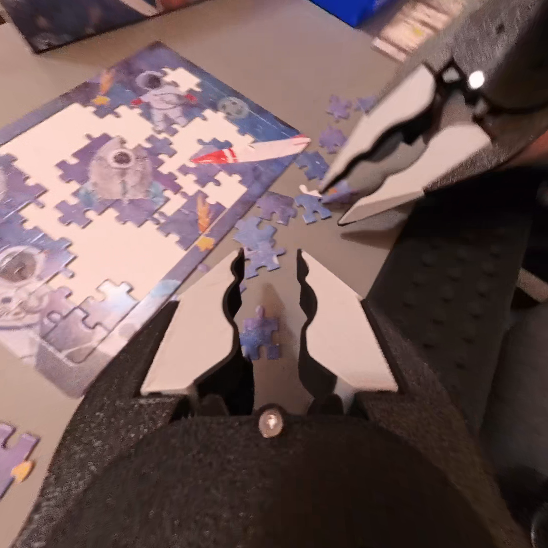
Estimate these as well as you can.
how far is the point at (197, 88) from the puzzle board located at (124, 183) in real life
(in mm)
That's roughly 141 mm.
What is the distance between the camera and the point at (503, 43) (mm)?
126 mm, roughly.
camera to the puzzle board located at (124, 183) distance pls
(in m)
I'd estimate 0.202 m.
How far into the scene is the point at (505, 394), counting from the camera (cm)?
Its depth is about 16.2 cm.
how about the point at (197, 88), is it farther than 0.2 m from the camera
yes
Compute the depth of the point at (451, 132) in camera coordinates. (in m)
Looks like 0.145 m.
